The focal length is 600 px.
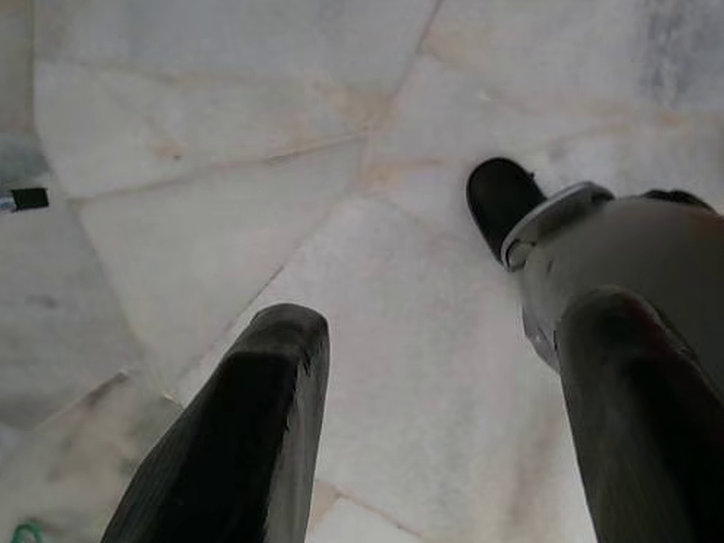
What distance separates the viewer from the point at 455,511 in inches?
25.27

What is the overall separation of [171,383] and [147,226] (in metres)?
0.177

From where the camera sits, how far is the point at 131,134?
0.648 metres

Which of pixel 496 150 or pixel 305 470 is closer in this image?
pixel 305 470

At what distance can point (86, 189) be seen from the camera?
66.5 cm

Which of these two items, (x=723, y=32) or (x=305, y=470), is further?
(x=723, y=32)

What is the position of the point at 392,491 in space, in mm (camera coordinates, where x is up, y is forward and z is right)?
(-246, 653, 34)

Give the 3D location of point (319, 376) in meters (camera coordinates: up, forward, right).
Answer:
(-0.017, 0.097, -0.007)

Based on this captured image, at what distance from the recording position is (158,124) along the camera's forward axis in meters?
0.642

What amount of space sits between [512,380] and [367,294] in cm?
17.7

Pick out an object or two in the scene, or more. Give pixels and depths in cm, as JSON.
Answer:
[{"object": "pale marble floor", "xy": [225, 134], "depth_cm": 63.3}]

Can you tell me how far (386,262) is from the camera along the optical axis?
624 millimetres

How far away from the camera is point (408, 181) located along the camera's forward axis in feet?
2.005

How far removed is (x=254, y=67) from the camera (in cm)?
61.9

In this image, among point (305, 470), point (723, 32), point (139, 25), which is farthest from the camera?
point (139, 25)

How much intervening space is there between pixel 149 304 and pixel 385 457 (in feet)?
1.018

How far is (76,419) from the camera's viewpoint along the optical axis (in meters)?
0.711

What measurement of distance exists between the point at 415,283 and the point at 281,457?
56.1 cm
